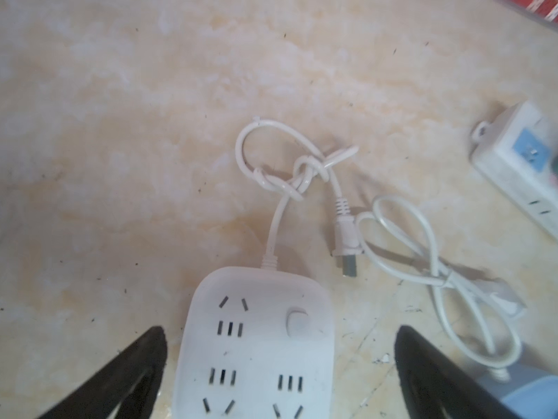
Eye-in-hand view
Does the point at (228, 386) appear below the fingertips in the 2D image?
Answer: Yes.
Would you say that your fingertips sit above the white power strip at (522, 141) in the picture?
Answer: No.
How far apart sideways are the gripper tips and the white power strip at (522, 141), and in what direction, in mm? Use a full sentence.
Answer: The TCP must translate sideways to align with the white power strip at (522, 141), by 235 millimetres right.
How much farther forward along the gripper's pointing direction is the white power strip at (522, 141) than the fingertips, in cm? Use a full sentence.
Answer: In the gripper's forward direction, the gap from the tips to the white power strip at (522, 141) measures 16.6 centimetres.
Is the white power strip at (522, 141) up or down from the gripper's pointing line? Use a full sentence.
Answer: In the tool frame, the vertical direction toward the white power strip at (522, 141) is up.
